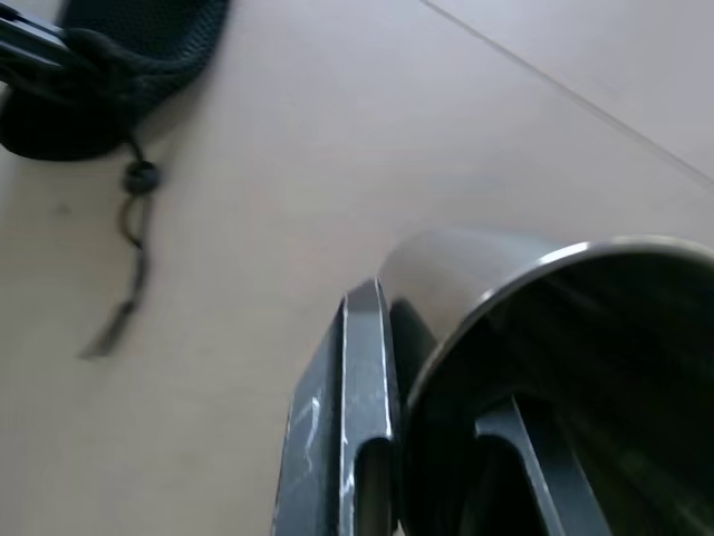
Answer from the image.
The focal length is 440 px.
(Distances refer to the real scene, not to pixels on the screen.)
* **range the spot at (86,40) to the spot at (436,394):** 0.237 meters
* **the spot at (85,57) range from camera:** 0.210 meters
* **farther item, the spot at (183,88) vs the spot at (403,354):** the spot at (183,88)
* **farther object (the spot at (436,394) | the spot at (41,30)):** the spot at (41,30)
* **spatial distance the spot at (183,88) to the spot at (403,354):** 0.232 meters
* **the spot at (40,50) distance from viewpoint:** 0.203 meters
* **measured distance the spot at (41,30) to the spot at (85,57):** 0.019 meters
